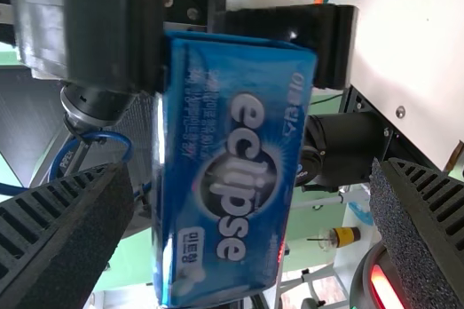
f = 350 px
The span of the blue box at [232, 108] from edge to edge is 4 centimeters.
